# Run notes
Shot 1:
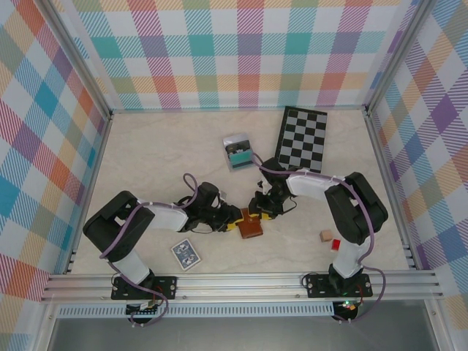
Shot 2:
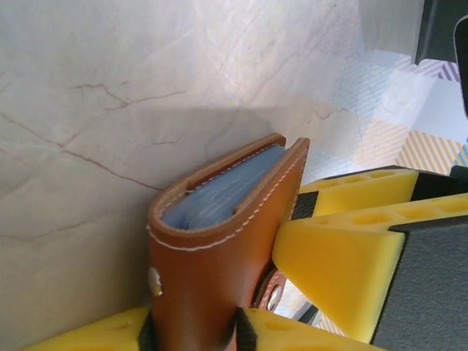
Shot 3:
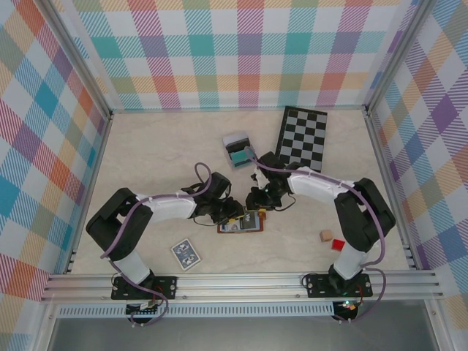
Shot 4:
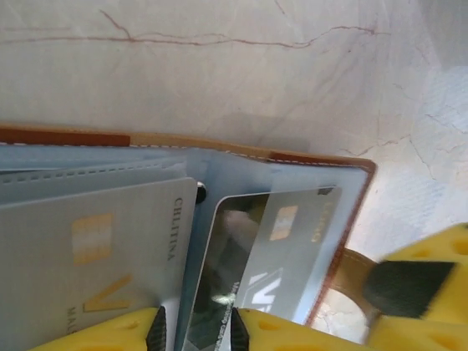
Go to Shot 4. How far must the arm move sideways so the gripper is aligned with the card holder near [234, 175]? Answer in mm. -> To be in line with the card holder near [234, 175], the fingertips should slide 9 mm right.
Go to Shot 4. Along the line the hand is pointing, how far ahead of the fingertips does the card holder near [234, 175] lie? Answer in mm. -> The remaining forward travel before the fingers are even with the card holder near [234, 175] is 8 mm.
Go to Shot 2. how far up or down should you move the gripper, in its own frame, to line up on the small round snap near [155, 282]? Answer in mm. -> The TCP, moving up or down in the tool frame to center on the small round snap near [155, 282], needs to go 26 mm up.
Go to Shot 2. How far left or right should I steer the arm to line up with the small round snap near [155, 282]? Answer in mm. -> Measured sideways from the fingers, the position of the small round snap near [155, 282] is 9 mm left.
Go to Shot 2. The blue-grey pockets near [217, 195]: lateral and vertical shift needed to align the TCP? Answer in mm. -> Lining up the fingers on the blue-grey pockets near [217, 195] means moving them 5 mm right and 38 mm up.
